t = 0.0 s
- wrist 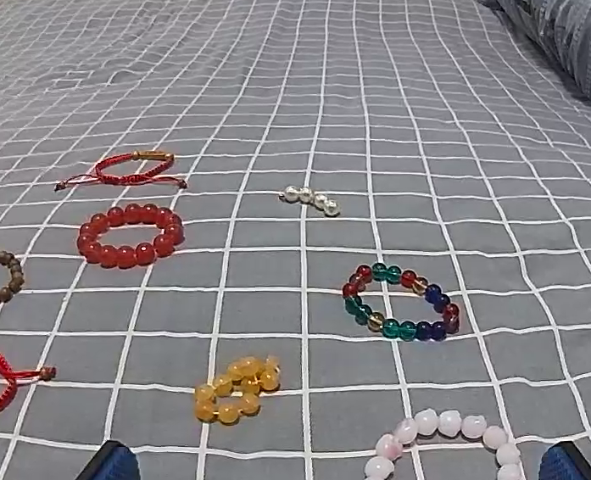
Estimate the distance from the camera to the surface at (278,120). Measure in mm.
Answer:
532 millimeters
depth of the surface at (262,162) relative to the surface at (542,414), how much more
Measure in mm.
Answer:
214 millimeters
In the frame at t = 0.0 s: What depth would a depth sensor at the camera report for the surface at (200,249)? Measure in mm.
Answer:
338 millimeters
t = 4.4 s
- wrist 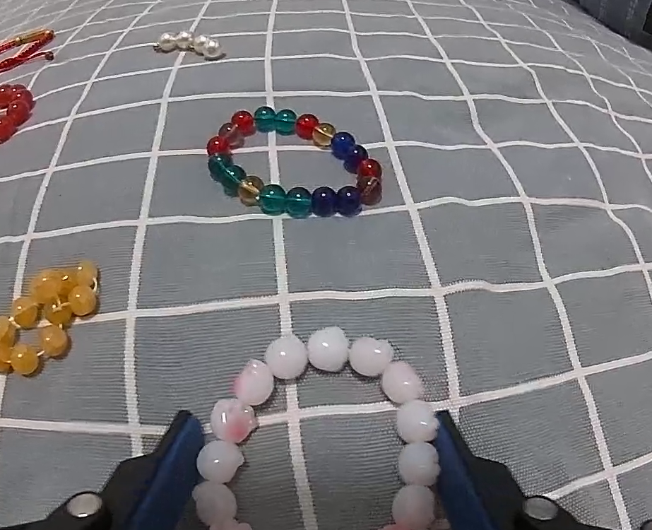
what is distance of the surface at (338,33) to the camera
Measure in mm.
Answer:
235 millimeters
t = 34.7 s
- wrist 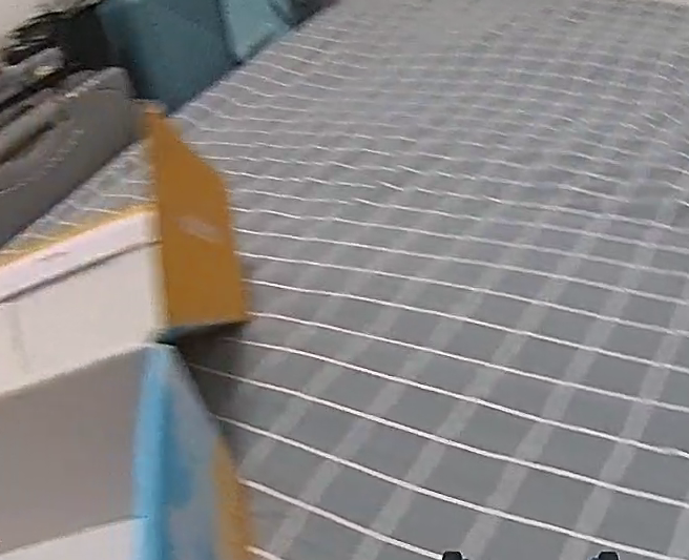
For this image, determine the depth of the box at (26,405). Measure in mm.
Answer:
315 millimeters
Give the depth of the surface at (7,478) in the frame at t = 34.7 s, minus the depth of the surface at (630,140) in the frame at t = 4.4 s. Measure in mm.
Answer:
147 millimeters
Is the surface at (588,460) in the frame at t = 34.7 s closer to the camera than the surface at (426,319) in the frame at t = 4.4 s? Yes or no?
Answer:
No
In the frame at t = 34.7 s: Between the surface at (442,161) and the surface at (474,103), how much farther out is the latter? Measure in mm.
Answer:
119 millimeters
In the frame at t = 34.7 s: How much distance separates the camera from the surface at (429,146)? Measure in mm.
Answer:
734 millimeters
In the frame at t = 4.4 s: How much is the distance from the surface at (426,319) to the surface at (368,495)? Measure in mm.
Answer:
56 millimeters
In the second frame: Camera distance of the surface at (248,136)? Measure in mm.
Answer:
175 millimeters
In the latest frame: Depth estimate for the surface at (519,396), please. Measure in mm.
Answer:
381 millimeters
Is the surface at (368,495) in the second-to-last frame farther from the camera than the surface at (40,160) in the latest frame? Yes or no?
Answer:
No
